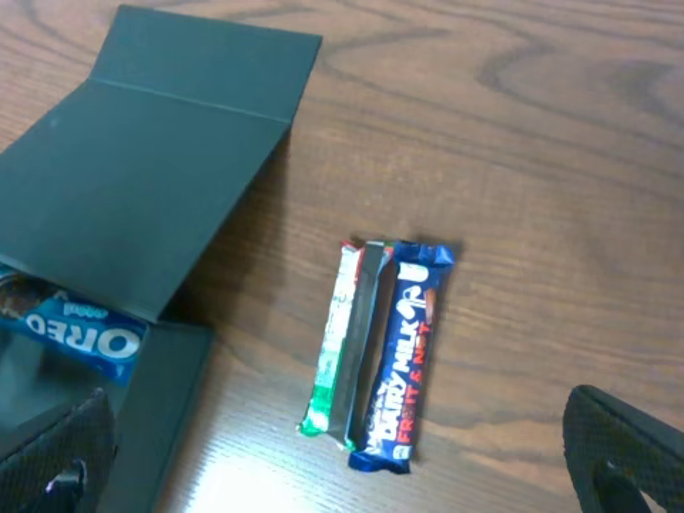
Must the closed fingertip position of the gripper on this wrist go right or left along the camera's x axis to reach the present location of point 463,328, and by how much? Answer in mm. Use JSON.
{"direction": "right", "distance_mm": 82}

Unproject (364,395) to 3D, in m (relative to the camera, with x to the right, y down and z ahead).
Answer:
(0.014, 0.088, 0.293)

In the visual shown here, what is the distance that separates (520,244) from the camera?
30.9 centimetres

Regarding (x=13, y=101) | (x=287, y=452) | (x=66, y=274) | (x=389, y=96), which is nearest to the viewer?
(x=66, y=274)

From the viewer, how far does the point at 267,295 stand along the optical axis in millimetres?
335

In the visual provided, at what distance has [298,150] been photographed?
353mm

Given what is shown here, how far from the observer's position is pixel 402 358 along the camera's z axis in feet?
0.945

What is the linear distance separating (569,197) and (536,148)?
40 mm

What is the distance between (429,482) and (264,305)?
0.160 metres

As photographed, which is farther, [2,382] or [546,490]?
[2,382]

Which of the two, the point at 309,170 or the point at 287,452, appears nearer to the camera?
the point at 287,452

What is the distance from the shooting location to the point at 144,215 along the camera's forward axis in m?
0.306

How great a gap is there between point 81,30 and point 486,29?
1.179 feet

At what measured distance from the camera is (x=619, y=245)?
0.975 ft

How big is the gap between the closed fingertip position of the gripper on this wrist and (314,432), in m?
0.222

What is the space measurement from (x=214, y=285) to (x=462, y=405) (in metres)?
0.193

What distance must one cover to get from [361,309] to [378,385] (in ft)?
0.158

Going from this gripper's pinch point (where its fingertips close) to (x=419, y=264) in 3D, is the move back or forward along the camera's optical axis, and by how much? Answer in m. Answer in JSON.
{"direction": "forward", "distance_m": 0.207}

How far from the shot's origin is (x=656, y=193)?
0.299 metres

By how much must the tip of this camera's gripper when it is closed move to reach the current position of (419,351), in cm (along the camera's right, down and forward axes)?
(5.0, 2.5, 19.4)

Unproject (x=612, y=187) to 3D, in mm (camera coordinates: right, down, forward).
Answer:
(177, -45, 305)

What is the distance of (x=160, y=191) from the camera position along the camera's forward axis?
31.8 centimetres

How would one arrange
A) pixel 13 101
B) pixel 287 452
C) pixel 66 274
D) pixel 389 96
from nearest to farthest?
pixel 66 274
pixel 287 452
pixel 389 96
pixel 13 101

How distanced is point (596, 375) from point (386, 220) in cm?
16.5

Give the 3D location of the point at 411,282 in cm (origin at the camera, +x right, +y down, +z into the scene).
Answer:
(4.4, 1.7, 29.7)

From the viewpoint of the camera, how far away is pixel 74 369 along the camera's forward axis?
35.1 centimetres

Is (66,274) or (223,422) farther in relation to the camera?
(223,422)
